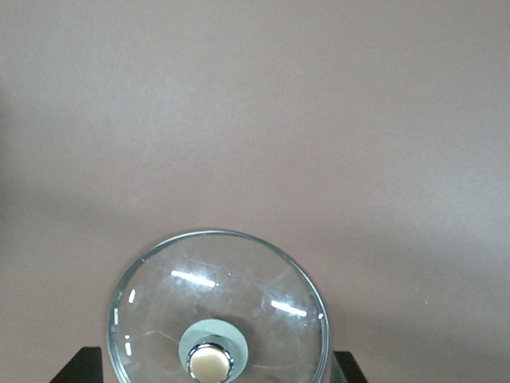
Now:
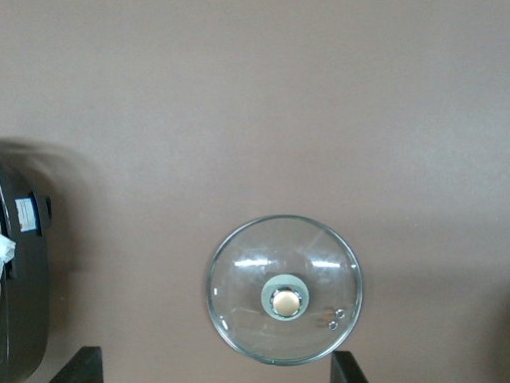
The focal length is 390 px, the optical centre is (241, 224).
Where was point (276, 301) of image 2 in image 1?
[196, 357]
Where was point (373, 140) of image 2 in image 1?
[404, 166]
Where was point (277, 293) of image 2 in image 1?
[202, 347]
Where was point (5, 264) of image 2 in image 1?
out of view
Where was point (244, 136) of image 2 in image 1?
[224, 106]
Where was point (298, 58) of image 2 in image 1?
[333, 13]
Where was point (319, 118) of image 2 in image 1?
[337, 111]
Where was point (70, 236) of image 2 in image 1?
out of view
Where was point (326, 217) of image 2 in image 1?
[305, 254]
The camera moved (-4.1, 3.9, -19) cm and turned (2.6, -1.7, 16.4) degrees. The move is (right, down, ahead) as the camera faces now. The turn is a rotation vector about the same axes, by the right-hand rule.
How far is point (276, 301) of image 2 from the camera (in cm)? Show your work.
In image 1: (196, 357)
Lens distortion: small
Without the rotation = (196, 357) rotated by (-2.6, 1.7, -16.4) degrees = (249, 382)
Shift in y = 382 - 301 = 81 px
Pixels from centre = 382 - 224 = 158 px
Depth = (focal length × move down - pixels from centre × move ahead) / shift = (390 × 3.9 - 158 × (-19)) / 81 = (1521 - (-3002)) / 81 = 4523 / 81 = 55.8 cm
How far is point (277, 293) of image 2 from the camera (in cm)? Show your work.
In image 1: (202, 347)
Lens distortion: small
Without the rotation = (202, 347) rotated by (-2.6, 1.7, -16.4) degrees = (252, 371)
Shift in y = 371 - 293 = 78 px
Pixels from centre = 371 - 224 = 147 px
Depth = (focal length × move down - pixels from centre × move ahead) / shift = (390 × 3.9 - 147 × (-19)) / 78 = (1521 - (-2793)) / 78 = 4314 / 78 = 55.3 cm
